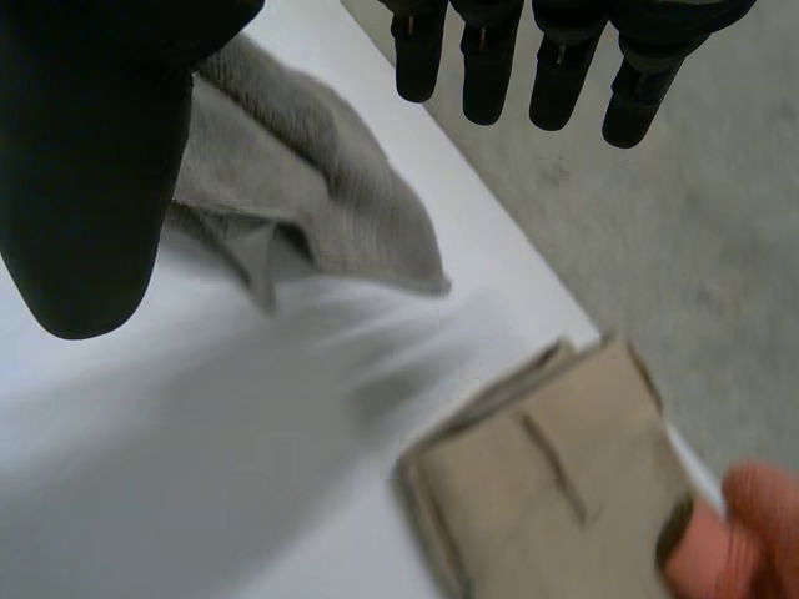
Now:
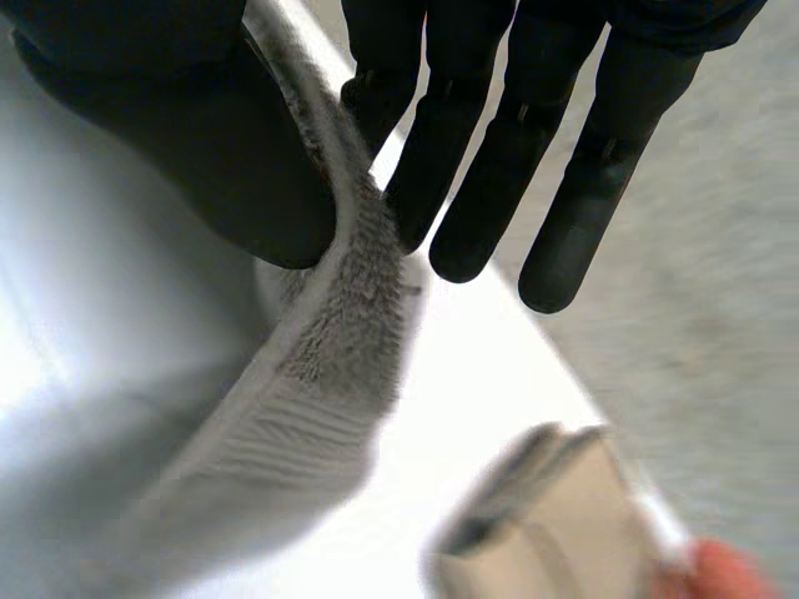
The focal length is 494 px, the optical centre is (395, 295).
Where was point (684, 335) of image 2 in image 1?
[716, 264]
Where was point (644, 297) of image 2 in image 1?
[669, 224]
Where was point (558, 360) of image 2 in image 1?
[571, 302]
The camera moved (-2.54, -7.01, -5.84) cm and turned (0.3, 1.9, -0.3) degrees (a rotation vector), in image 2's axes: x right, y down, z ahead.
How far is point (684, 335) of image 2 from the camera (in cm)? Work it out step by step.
Same point in image 1: (716, 264)
Lens distortion: small
With the camera's turn undone = (716, 264) rotated by (-0.3, -1.9, 0.3) degrees = (693, 269)
Parallax in y = 269 − 335 = -66 px
Pixels from centre = 269 − 295 = -26 px
Depth = (focal length × move down − pixels from centre × move ahead) ÷ parallax = (494 × (-7.01) − (-26) × (-5.84)) ÷ (-66) = (-3462.94 − 151.84) ÷ (-66) = -3614.78 ÷ (-66) = 54.8 cm
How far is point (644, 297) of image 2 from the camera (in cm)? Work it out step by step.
Same point in image 1: (669, 224)
Lens distortion: small
With the camera's turn undone = (669, 224) rotated by (-0.3, -1.9, 0.3) degrees = (648, 229)
Parallax in y = 229 − 297 = -68 px
Pixels from centre = 229 − 295 = -66 px
Depth = (focal length × move down − pixels from centre × move ahead) ÷ parallax = (494 × (-7.01) − (-66) × (-5.84)) ÷ (-68) = (-3462.94 − 385.44) ÷ (-68) = -3848.38 ÷ (-68) = 56.6 cm
